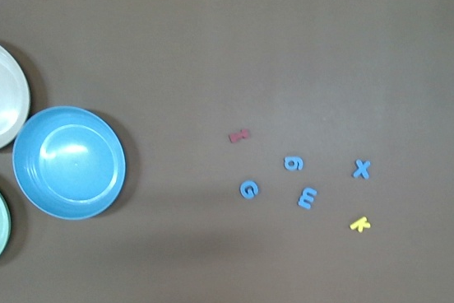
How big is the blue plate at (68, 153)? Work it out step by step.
Physical size ≈ 19.8 cm
Edge pixels: (69, 106), (69, 219)
Size in pixels = 219 - 106 = 113 px
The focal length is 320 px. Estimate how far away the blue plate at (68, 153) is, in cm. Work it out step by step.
Depth = focal length · physical size / size in pixels = 320 · 19.8 / 113 = 56.1 cm
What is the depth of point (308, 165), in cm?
57.9
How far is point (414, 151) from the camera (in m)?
0.575
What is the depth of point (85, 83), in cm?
56.1
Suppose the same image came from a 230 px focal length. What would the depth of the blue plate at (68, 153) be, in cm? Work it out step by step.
Depth = focal length · physical size / size in pixels = 230 · 19.8 / 113 = 40.3 cm
